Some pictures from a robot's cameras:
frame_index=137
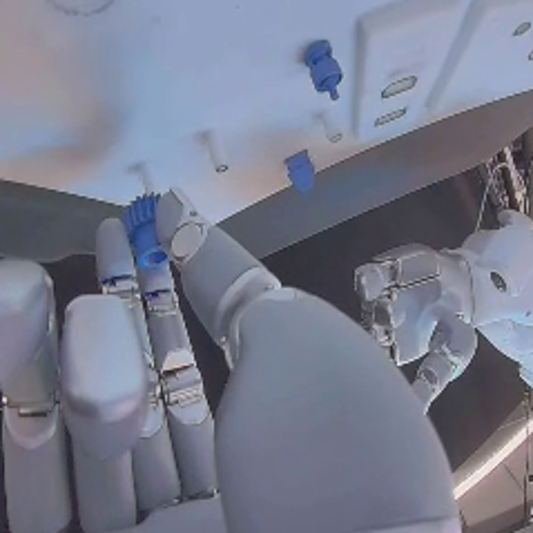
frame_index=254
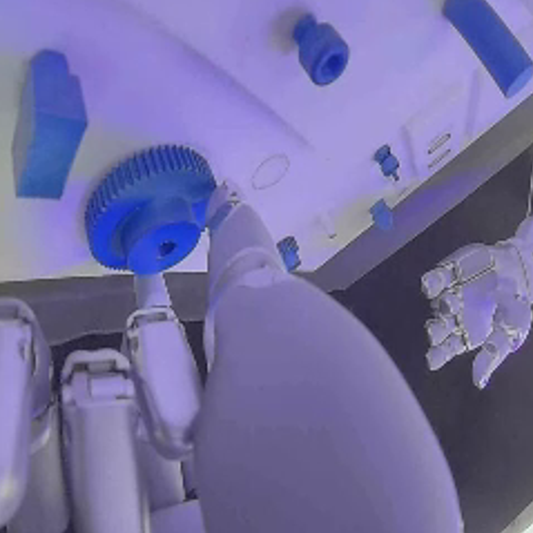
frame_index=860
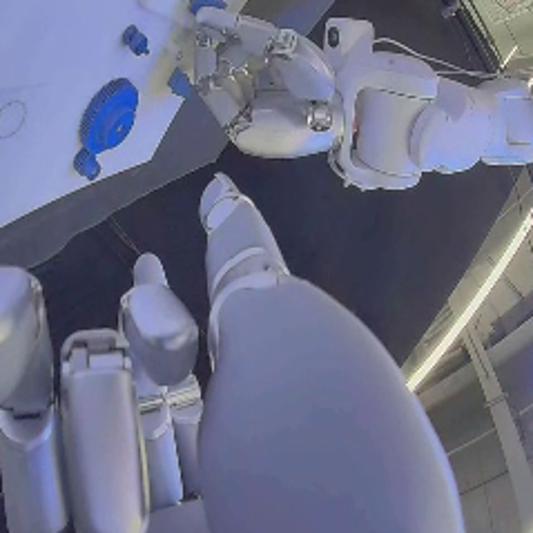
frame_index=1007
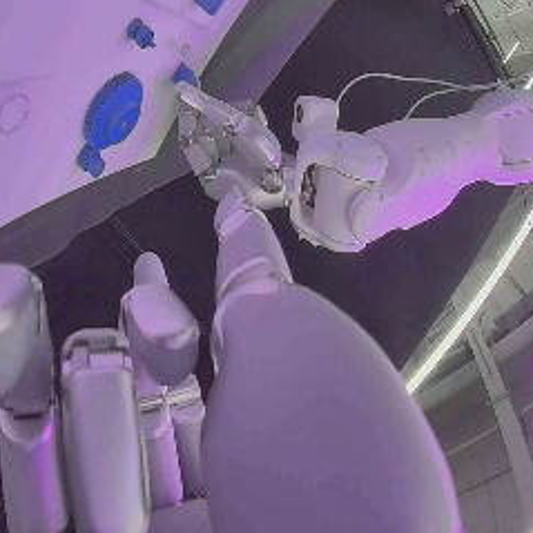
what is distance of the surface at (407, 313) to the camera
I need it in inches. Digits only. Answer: 48.0
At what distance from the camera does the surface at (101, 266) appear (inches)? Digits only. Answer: 31.0
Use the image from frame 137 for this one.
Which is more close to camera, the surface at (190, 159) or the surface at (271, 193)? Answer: surface at (190, 159)
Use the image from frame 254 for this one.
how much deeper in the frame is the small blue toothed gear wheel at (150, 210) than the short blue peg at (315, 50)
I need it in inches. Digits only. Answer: 1.3
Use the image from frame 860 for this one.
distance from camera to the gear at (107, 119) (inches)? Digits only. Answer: 8.6
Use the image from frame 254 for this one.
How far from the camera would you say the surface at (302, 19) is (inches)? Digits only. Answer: 3.1
